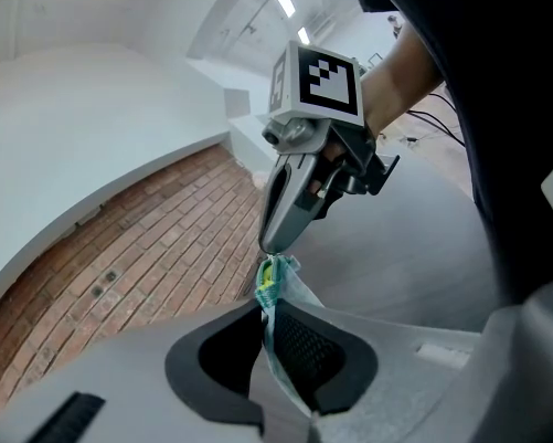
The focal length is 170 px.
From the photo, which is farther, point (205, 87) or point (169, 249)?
point (205, 87)

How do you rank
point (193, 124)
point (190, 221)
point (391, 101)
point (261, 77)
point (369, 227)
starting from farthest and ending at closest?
point (261, 77) > point (193, 124) > point (190, 221) > point (369, 227) > point (391, 101)

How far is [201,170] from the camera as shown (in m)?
0.922

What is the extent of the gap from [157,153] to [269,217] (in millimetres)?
740

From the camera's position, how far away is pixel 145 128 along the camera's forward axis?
1.996 ft

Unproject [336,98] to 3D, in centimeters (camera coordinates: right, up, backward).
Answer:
(4.8, 9.6, -10.9)

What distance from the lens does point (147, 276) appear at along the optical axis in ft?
1.659

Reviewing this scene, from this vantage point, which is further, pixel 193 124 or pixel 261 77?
pixel 261 77

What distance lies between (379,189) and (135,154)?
828 mm

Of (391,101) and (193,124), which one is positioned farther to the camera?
(193,124)

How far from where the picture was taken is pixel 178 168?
2.671 feet

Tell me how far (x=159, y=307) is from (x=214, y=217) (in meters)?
0.497

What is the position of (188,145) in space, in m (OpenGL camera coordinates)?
(-0.462, 0.399, -0.758)

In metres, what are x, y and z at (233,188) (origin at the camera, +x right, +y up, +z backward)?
(-0.275, 0.212, -1.030)

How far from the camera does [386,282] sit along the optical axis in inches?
10.59

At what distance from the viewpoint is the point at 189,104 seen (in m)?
0.917

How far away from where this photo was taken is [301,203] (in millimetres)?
143

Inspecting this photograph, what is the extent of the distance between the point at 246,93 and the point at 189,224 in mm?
1158

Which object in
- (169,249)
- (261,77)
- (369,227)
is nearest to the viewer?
(369,227)

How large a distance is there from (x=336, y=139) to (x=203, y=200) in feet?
2.754

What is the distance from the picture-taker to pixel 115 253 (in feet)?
1.497

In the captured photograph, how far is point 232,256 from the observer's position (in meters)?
0.796

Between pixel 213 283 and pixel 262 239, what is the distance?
617mm
